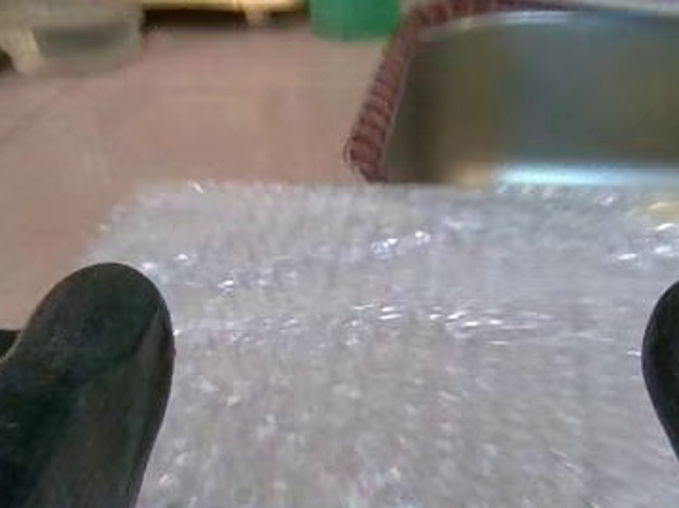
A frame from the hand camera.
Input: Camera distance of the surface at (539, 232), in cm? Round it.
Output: around 26 centimetres
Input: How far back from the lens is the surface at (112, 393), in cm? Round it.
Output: around 8 centimetres
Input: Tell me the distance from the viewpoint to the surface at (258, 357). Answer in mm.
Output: around 224 millimetres
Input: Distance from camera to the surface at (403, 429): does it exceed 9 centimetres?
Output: yes
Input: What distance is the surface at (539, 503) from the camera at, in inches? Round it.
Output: around 7 inches
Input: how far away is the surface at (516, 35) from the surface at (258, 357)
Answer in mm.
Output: around 422 millimetres
